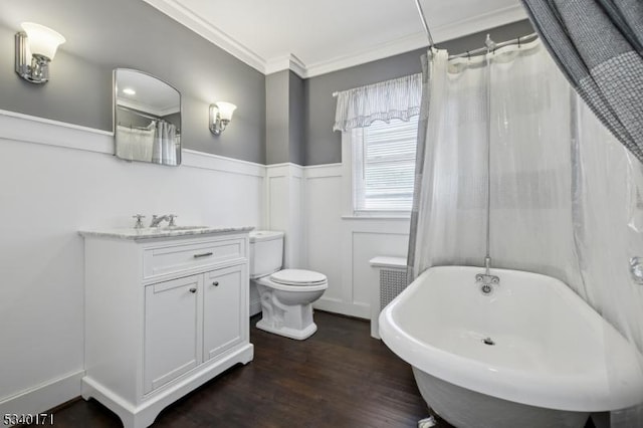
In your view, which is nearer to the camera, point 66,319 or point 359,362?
point 66,319

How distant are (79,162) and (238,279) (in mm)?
1101

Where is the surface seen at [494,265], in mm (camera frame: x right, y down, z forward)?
(1148, 343, 1890)

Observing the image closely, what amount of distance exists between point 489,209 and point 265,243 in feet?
5.74

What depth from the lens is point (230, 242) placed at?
180 centimetres

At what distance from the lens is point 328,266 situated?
114 inches

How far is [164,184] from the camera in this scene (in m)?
1.99

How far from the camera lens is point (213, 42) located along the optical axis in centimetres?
239

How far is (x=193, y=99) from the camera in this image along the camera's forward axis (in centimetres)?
223

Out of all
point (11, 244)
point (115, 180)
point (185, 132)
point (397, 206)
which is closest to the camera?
point (11, 244)

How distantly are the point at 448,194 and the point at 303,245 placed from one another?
153 cm

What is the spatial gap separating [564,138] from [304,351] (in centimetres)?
213

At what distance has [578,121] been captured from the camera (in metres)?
1.46

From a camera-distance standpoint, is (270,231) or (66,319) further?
(270,231)

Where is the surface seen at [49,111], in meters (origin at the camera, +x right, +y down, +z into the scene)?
(-1.40, -0.53, 1.47)

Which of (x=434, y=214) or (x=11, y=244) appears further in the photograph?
(x=434, y=214)

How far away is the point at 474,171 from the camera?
1915 mm

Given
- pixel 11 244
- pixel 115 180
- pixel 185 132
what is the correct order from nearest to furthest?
pixel 11 244, pixel 115 180, pixel 185 132

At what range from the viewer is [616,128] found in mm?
589

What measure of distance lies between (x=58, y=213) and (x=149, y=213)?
47cm

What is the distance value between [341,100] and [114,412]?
2752 mm

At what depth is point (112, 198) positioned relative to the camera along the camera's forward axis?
170cm

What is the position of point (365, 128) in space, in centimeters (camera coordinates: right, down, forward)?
(42, -83, 274)
